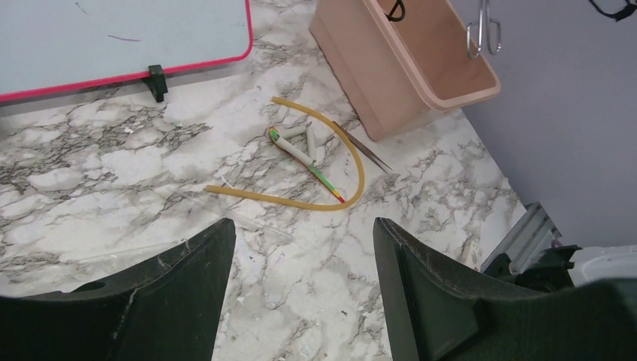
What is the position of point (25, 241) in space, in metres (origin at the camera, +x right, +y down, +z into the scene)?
(-0.257, 0.050, 0.280)

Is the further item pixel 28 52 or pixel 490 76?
pixel 490 76

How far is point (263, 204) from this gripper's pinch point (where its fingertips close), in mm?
263

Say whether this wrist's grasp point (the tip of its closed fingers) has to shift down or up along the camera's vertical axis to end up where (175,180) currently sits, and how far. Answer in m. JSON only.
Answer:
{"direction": "up", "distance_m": 0.024}

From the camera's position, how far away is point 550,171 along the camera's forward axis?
67.8 cm

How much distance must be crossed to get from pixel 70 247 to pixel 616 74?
812 mm

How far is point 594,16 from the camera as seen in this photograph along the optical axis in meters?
0.542

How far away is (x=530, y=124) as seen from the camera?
0.671 metres

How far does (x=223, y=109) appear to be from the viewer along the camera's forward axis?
42.6cm

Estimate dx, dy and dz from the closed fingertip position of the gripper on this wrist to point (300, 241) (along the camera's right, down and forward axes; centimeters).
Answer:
(-2.0, 5.2, 26.0)

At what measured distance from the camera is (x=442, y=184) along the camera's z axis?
59.2 cm

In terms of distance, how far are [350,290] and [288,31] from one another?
0.422 meters

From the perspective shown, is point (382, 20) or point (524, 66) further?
point (524, 66)

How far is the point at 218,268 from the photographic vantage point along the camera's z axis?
0.395ft

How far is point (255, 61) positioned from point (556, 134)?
1.961 feet

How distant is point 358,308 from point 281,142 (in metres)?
0.236

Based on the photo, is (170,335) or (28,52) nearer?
(170,335)

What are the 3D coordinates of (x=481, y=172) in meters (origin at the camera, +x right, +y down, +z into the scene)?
(0.330, -0.024, 0.670)

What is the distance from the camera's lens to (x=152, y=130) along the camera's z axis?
0.369 meters

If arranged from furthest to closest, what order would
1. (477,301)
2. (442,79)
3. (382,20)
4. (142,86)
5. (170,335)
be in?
(442,79)
(382,20)
(142,86)
(170,335)
(477,301)

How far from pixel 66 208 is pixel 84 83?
12.6cm

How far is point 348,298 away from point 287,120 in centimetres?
25.8

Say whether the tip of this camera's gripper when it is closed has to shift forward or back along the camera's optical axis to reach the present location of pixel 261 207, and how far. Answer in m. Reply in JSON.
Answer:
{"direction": "forward", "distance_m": 0.251}

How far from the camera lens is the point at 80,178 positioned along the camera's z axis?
0.317m

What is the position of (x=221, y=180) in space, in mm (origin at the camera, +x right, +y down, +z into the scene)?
(-119, -5, 389)

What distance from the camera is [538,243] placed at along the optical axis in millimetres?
672

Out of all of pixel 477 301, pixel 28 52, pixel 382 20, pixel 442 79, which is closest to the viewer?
pixel 477 301
